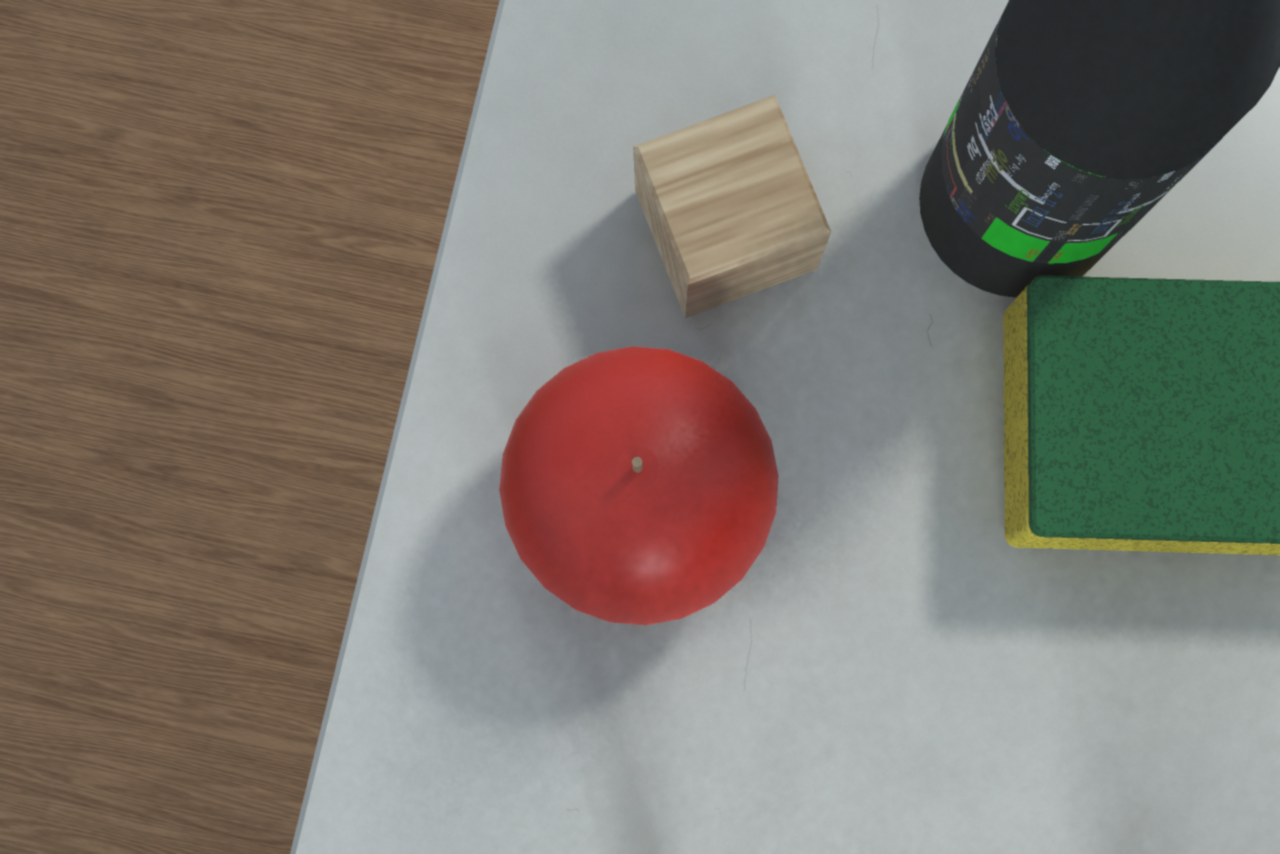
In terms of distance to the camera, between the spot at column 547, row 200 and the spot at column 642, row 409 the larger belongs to the spot at column 547, row 200.
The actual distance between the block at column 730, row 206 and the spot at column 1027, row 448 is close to 107 mm.
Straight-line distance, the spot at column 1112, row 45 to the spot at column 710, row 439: 141 mm.
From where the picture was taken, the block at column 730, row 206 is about 458 mm away.
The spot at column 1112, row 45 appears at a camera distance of 341 mm.
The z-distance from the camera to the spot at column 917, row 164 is 504 mm.
